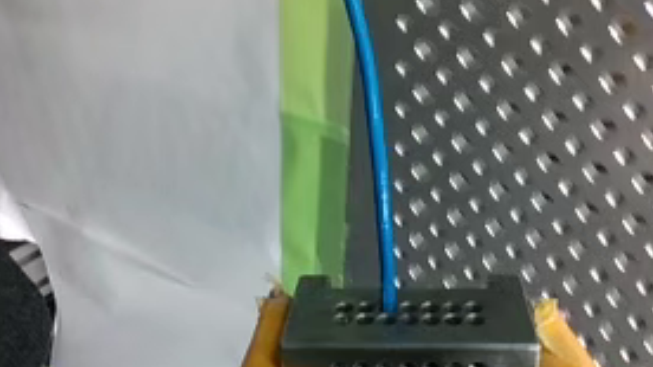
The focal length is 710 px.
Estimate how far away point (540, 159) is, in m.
0.308
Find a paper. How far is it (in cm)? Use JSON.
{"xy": [83, 29], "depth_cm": 41.2}
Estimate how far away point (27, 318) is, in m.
0.595
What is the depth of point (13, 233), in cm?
58.8
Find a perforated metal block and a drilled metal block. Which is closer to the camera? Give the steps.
Perforated metal block: at (637, 65), depth: about 26.9 cm
Drilled metal block: at (438, 351), depth: about 11.2 cm
Depths: 11.2 < 26.9
Closer: drilled metal block
